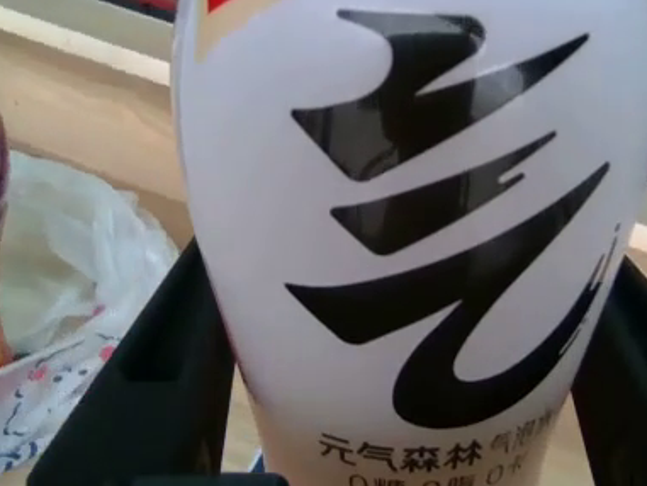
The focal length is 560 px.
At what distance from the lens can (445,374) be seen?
0.246 feet

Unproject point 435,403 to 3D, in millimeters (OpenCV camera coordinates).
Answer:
(16, 23, 78)

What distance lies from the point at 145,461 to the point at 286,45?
0.052 metres

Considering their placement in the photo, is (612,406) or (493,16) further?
(612,406)

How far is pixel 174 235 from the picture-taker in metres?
0.537

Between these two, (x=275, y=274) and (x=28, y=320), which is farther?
(x=28, y=320)

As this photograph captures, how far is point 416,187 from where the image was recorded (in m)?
0.061

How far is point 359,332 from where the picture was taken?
2.85 inches

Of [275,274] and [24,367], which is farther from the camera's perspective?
[24,367]

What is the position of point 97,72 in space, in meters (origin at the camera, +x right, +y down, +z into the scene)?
(-0.221, -0.168, 0.558)

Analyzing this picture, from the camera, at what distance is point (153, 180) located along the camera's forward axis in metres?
0.591

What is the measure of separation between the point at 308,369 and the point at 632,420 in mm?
48

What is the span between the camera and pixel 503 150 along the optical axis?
0.060 metres

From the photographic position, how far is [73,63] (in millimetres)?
562

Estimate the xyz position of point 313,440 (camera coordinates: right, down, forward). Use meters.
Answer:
(-0.002, 0.031, 0.088)

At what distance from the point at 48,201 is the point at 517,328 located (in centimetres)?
43.6

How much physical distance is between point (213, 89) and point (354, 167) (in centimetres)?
1.9

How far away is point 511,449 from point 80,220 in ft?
1.331

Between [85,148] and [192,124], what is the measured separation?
588 mm

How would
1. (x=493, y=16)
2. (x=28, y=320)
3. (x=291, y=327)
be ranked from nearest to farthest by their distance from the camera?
(x=493, y=16), (x=291, y=327), (x=28, y=320)

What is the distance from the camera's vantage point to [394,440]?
0.083 meters

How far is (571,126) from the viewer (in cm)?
6.1

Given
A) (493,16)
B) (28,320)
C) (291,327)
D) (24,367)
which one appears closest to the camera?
(493,16)
